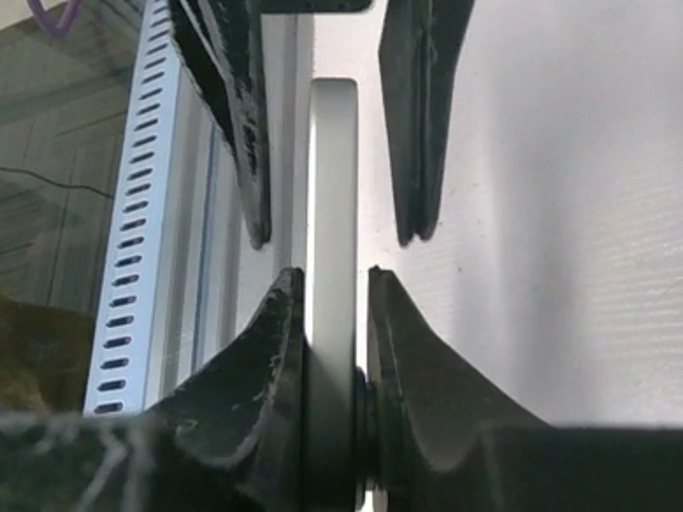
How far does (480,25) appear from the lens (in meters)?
0.350

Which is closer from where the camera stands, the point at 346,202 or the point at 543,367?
the point at 346,202

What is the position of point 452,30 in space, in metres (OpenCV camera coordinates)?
(0.026, -0.053, 0.176)

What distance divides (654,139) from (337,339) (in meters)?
0.227

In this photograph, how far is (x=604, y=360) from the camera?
0.899 feet

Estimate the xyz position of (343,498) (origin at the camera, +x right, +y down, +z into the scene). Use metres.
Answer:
(0.000, 0.032, 0.104)

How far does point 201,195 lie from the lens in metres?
0.399

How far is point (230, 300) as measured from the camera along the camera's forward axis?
36.5cm

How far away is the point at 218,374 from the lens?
3.73 inches

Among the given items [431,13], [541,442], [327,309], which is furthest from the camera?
[431,13]

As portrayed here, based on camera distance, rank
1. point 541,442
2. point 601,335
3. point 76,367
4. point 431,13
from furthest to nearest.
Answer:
point 76,367 → point 601,335 → point 431,13 → point 541,442

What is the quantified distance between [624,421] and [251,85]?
0.176 meters

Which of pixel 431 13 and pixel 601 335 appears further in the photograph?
pixel 601 335

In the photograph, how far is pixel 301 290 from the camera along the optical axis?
12.9 cm

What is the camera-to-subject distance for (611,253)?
28.5 centimetres

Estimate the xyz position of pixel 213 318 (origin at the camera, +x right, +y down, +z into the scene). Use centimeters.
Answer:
(-6.1, 2.9, 36.6)

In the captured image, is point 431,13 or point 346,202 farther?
point 431,13

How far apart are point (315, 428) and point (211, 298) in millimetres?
273

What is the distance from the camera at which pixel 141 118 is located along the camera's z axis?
444 mm

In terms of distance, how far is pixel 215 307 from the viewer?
1.203ft

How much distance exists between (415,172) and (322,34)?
232 millimetres

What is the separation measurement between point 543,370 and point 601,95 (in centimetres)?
11.7

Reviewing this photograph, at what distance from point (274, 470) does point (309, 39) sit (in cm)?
35.5
